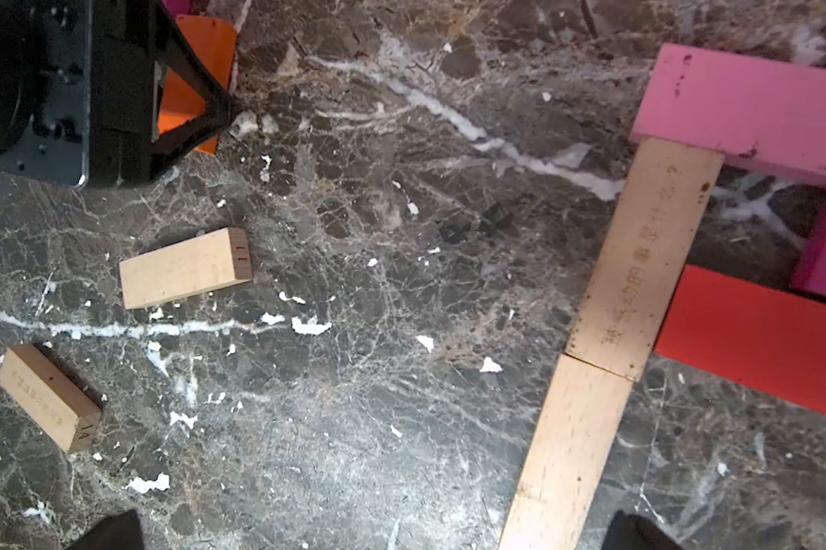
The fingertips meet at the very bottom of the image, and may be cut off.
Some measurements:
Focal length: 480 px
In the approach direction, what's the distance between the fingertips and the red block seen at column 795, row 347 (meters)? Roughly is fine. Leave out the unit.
0.06
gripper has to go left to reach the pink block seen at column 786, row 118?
No.
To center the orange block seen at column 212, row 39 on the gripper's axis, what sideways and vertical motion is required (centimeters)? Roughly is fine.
left 8 and up 8
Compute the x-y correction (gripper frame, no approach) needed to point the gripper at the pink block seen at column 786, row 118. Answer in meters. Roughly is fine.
right 0.13 and up 0.06
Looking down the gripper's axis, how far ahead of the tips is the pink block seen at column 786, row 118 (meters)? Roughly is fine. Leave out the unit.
0.09
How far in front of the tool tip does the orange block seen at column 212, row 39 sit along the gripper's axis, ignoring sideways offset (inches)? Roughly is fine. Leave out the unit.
8
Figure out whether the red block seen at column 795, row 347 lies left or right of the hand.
right
